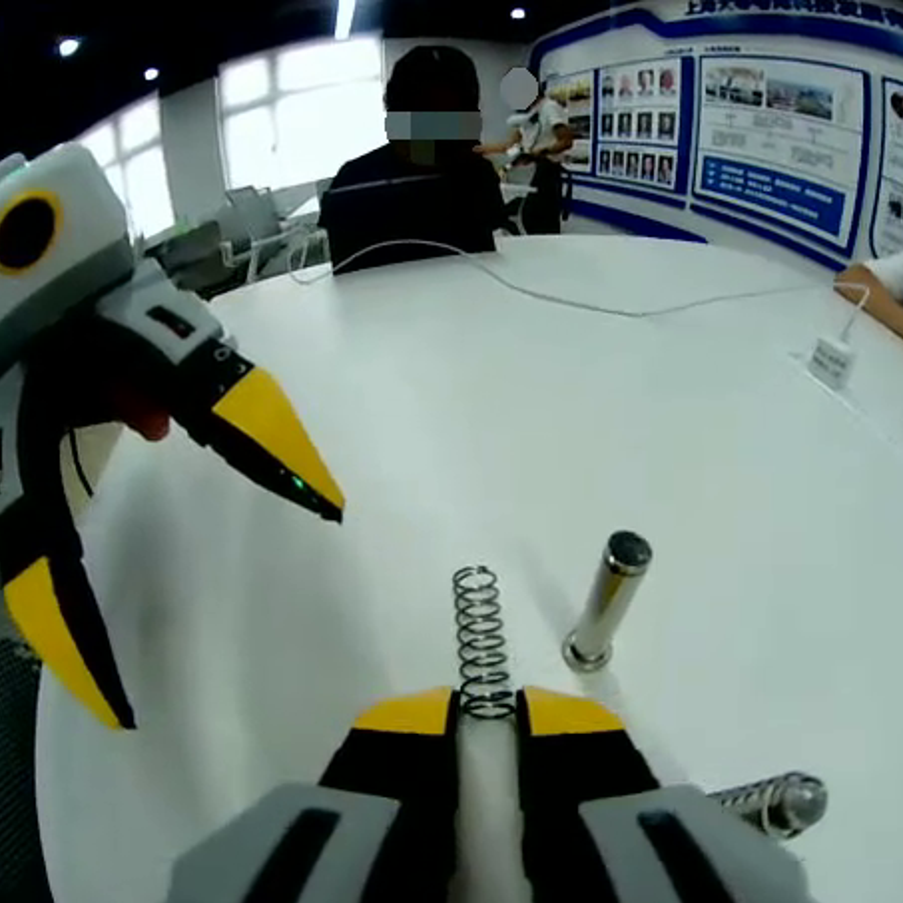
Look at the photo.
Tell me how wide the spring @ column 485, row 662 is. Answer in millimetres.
16 mm, roughly.
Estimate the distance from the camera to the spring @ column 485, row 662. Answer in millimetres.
It's about 131 mm away.
